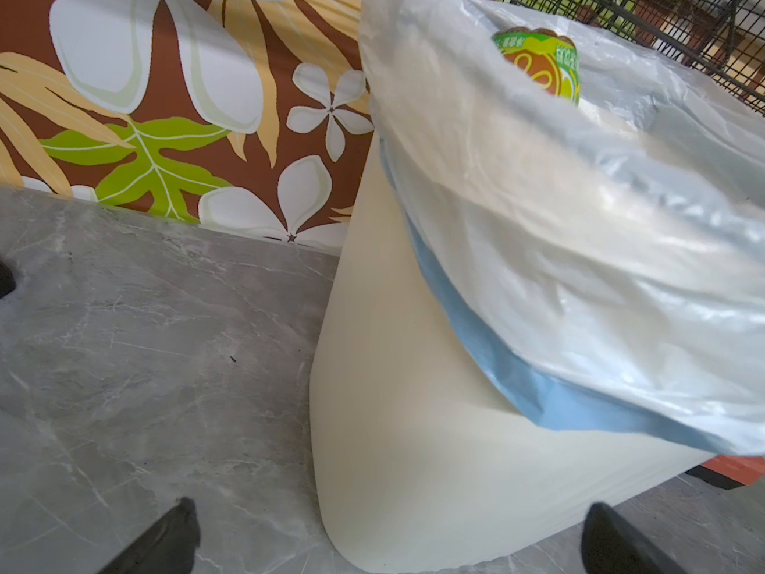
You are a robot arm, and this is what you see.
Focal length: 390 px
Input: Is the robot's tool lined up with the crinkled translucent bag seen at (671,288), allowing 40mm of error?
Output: No.
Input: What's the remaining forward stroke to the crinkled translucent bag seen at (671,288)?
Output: 0.007m.
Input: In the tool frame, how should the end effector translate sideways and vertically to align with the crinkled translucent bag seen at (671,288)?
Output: Right by 0.055m, then up by 0.057m.
